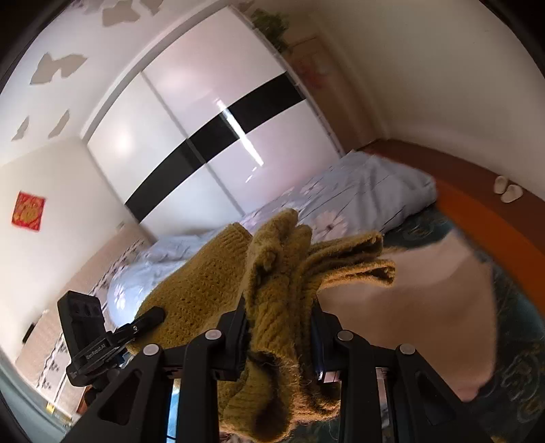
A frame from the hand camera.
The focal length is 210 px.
Prompt: Which one is closer to the lens, the point at (216, 189) or the point at (343, 114), in this image?
Response: The point at (216, 189)

Prompt: Which one is closer to the lens, the point at (250, 208) or the point at (439, 184), in this image?
Response: The point at (439, 184)

Prompt: Which one is closer to the lens, the point at (140, 265) or the point at (194, 186), in this image?
Response: The point at (140, 265)

